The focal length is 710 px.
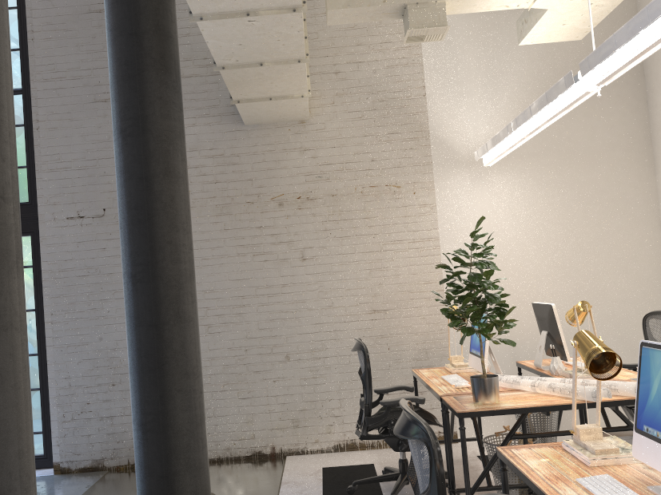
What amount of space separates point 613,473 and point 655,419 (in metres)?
0.33

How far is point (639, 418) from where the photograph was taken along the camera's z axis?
255cm

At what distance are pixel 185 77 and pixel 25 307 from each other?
4.63 metres

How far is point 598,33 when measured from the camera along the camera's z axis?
6541 millimetres

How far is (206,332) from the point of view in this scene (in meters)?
6.35

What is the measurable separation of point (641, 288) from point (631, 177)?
39.3 inches

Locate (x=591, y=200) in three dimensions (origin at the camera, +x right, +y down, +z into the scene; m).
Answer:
(2.34, -0.42, 6.46)

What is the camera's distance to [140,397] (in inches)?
195

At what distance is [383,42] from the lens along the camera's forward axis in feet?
21.3

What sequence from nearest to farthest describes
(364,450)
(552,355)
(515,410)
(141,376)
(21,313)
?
(21,313)
(515,410)
(141,376)
(552,355)
(364,450)

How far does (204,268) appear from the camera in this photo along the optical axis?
638 cm

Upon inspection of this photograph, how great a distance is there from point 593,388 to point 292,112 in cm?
344

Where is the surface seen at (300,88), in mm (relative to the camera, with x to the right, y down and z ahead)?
(-226, -1216, 5395)

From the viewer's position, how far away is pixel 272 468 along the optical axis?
234 inches

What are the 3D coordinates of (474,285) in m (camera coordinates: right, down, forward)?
(0.82, 0.22, 4.09)

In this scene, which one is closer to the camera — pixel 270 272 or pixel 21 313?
pixel 21 313

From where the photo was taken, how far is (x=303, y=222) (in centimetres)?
641

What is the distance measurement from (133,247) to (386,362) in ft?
8.40

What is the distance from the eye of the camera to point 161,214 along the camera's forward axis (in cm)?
499

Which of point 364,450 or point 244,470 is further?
point 364,450

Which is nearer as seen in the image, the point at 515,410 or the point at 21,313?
the point at 21,313

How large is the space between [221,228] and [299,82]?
1735 mm

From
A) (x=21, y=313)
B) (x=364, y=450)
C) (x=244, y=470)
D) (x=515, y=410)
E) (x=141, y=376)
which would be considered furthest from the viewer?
(x=364, y=450)
